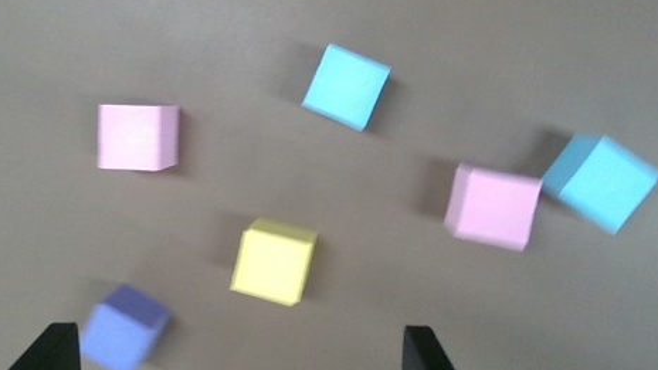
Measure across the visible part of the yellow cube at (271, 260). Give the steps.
Actual span ≈ 6.6 cm
Endpoints: (240, 252), (307, 269)
Span in pixels = √((307 − 240)² + (269 − 252)²) = 69 px
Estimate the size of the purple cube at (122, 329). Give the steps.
Actual span ≈ 8.1 cm
Endpoints: (102, 365), (143, 293)
Span in pixels = √((143 − 102)² + (365 − 293)²) = 83 px
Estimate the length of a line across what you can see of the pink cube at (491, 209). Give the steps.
Actual span ≈ 6.3 cm
Endpoints: (484, 242), (499, 174)
Span in pixels = √((499 − 484)² + (242 − 174)²) = 70 px
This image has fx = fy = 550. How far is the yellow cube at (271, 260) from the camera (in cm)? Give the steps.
Distance = focal length × actual span / span in pixels = 550 × 6.6 / 69 = 52.6 cm
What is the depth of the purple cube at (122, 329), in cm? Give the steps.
Distance = focal length × actual span / span in pixels = 550 × 8.1 / 83 = 53.7 cm
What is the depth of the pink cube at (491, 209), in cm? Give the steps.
Distance = focal length × actual span / span in pixels = 550 × 6.3 / 70 = 49.5 cm
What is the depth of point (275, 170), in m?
0.58
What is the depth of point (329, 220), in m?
0.57
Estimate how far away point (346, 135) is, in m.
0.56
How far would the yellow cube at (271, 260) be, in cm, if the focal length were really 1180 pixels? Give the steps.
Distance = focal length × actual span / span in pixels = 1180 × 6.6 / 69 = 112.9 cm
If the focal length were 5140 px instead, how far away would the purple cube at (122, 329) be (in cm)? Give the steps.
Distance = focal length × actual span / span in pixels = 5140 × 8.1 / 83 = 501.6 cm
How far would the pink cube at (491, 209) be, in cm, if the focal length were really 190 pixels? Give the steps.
Distance = focal length × actual span / span in pixels = 190 × 6.3 / 70 = 17.1 cm
